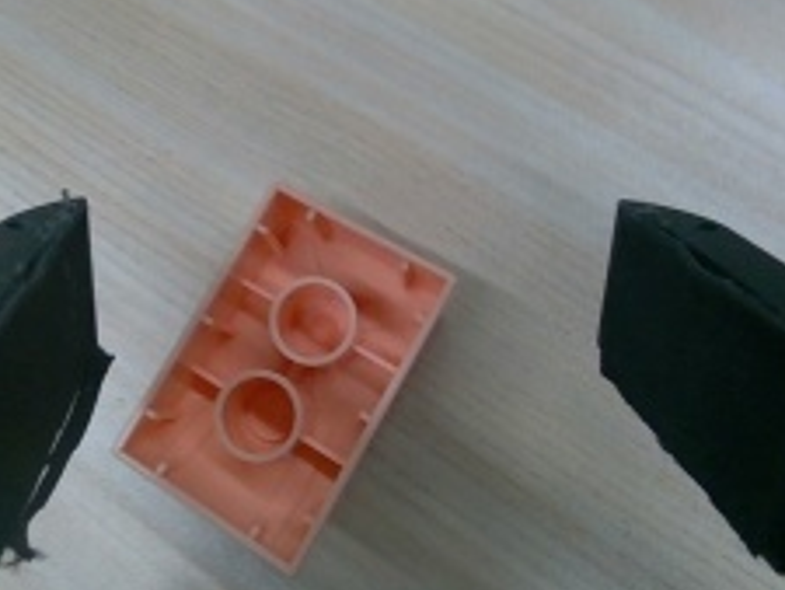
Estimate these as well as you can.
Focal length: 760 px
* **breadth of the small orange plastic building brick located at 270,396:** 0.031 metres.
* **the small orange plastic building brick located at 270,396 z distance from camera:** 0.115 metres.
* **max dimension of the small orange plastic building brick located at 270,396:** 0.047 metres.
